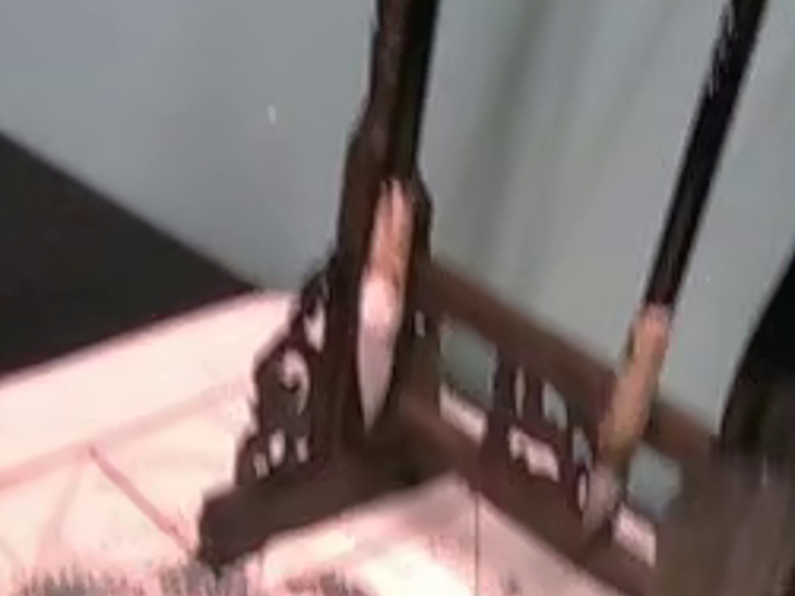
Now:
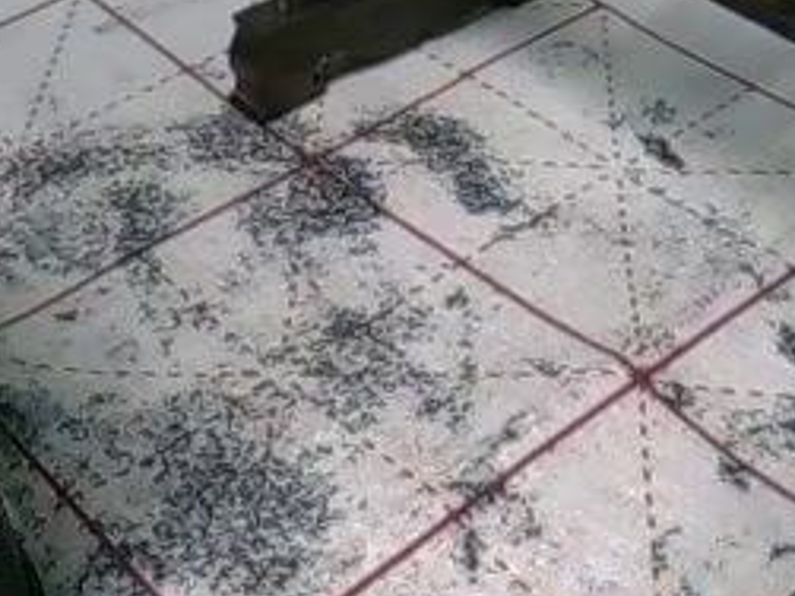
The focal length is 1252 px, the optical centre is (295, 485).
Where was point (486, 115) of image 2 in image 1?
[383, 583]
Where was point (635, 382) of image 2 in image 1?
out of view
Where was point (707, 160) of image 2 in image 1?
out of view
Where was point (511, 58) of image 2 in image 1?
[405, 539]
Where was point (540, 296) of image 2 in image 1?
out of view
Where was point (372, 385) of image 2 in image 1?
out of view
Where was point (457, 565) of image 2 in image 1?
out of view
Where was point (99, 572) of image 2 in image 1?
out of view
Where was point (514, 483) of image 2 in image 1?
out of view
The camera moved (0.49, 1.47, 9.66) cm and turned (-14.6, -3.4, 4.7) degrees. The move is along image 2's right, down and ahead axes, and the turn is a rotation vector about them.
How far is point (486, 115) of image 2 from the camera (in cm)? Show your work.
In image 1: (383, 583)
Lens distortion: small
Corrected for the turn = (383, 583) rotated by (14.6, 3.4, -4.7) degrees = (455, 250)
Disparity in y = 250 - 115 = 135 px
Pixels from centre = 250 - 485 = -235 px
Depth = (focal length * move down - pixels from centre * move ahead) / disparity = (1252 * 1.47 - (-235) * 9.66) / 135 = (1840.44 - (-2270.1)) / 135 = 4110.54 / 135 = 30.4 cm
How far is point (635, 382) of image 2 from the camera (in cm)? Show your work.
In image 1: out of view, so can't triangulate
Depth ≈ 24.4 cm
